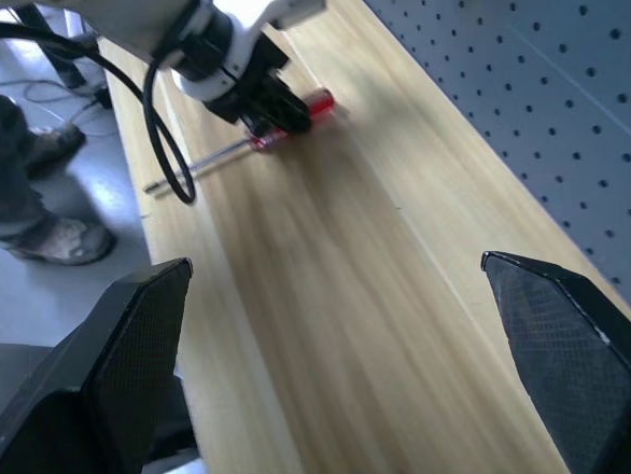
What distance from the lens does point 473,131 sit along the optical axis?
0.377 m

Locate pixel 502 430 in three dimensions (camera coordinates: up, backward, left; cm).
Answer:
(-11.8, -26.3, -11.4)

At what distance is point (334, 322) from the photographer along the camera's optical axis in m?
0.300

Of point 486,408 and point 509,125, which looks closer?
point 486,408

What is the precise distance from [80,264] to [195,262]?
0.901 metres

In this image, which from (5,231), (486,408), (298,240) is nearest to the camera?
(486,408)

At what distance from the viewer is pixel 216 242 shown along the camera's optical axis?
33.8 centimetres

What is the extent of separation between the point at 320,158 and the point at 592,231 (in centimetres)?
21.6

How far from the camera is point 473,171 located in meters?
0.358

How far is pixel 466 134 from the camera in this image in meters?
0.378

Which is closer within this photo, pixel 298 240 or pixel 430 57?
pixel 298 240

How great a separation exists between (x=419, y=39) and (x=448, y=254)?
0.771 feet

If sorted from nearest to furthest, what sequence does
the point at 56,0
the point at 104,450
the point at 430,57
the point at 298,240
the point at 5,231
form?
the point at 104,450
the point at 56,0
the point at 298,240
the point at 430,57
the point at 5,231

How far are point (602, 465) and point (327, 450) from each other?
221 mm

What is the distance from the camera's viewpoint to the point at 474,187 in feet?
1.148

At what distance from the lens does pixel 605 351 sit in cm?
6.5

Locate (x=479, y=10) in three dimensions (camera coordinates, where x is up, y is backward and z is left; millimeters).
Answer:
(177, -331, -128)

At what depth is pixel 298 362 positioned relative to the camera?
0.289m

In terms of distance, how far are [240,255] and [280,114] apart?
0.119 m

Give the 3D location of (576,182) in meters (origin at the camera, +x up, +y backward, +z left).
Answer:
(0.039, -0.312, -0.189)

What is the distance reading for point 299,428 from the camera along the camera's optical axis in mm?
270

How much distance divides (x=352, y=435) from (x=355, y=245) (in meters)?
0.134

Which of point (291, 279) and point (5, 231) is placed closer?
point (291, 279)
